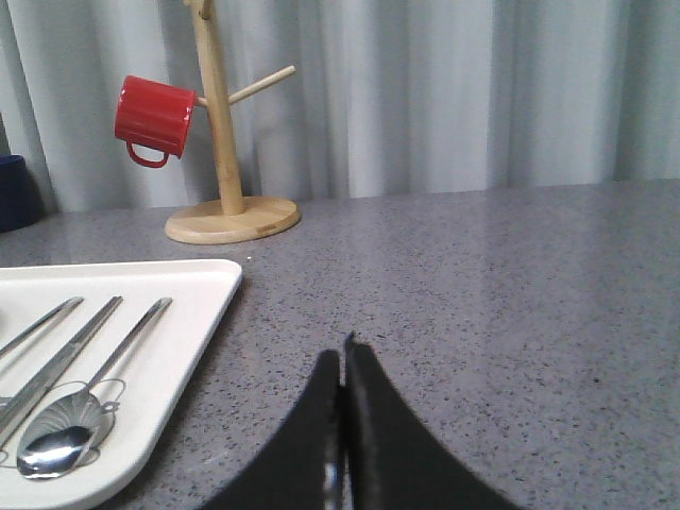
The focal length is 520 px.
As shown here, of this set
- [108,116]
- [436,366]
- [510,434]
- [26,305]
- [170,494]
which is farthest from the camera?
[108,116]

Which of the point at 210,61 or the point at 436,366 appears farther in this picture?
the point at 210,61

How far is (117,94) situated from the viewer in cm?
65.8

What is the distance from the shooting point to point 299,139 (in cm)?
66.0

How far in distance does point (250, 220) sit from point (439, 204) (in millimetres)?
223

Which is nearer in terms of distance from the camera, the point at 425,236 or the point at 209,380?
the point at 209,380

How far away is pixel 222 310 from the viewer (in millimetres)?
368

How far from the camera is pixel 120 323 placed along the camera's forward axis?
380mm

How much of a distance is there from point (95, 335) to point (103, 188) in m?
0.388

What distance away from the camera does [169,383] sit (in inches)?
12.06

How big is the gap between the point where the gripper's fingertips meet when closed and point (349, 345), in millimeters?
209

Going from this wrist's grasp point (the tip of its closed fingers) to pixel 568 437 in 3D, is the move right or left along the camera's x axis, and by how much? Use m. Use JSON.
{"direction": "right", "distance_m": 0.106}

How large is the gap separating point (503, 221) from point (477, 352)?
0.854ft

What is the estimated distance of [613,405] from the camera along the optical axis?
266 millimetres

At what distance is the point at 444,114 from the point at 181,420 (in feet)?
1.636

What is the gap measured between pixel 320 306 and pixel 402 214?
234 mm

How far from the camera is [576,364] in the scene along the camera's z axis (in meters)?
0.301

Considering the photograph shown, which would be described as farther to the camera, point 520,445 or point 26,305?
point 26,305

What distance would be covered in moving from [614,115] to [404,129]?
0.253 metres

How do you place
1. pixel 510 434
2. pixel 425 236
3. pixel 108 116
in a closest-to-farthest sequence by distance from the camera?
pixel 510 434 → pixel 425 236 → pixel 108 116

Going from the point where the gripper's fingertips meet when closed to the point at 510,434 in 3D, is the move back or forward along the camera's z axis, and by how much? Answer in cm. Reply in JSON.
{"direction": "forward", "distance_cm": 13.4}

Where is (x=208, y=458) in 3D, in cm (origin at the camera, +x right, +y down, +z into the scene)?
(-6.0, 10.2, 24.8)

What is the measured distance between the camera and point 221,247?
0.525m

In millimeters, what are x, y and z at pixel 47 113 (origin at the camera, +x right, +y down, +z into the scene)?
(-358, -160, 653)

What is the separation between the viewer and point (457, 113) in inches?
25.44

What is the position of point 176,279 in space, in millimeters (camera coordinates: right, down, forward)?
(-136, 32, 447)

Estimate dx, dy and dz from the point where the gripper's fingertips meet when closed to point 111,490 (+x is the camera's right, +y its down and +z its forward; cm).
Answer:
(-9.6, 7.1, 10.2)
